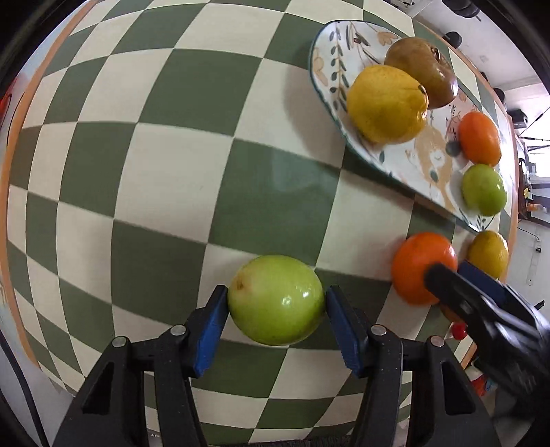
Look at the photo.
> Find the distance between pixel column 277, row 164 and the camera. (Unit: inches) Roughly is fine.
5
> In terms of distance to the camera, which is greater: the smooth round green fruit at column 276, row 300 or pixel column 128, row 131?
pixel column 128, row 131
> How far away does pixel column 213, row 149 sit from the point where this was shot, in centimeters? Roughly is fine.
13
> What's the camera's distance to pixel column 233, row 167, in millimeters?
134
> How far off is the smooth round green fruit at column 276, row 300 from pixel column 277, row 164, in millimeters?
90
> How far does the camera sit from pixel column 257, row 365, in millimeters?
159
